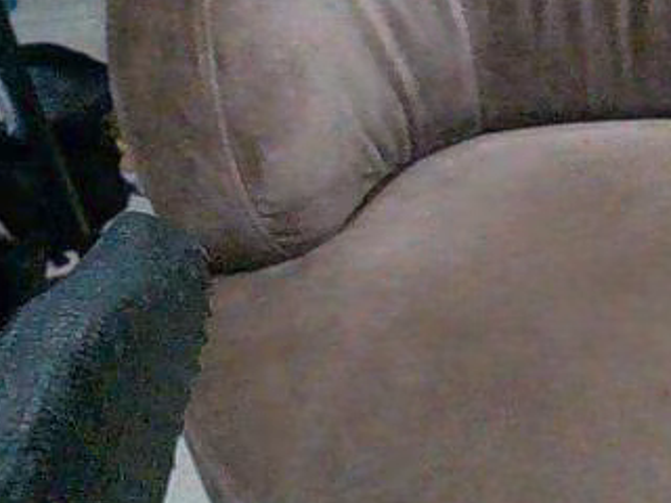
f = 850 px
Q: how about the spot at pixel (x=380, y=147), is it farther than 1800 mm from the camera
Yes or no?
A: No.
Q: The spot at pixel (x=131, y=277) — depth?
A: 90 mm or so.
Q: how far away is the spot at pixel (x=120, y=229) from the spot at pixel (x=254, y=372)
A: Roughly 527 mm in a straight line.
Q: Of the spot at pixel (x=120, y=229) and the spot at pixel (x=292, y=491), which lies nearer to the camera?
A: The spot at pixel (x=120, y=229) is nearer.
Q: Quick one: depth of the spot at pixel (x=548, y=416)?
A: 525 mm or so.
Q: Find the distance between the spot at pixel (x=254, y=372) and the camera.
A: Looks like 620 mm.
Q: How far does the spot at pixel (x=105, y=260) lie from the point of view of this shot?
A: It's roughly 93 mm from the lens.
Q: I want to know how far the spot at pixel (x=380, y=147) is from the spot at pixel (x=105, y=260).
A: Estimated: 670 mm.
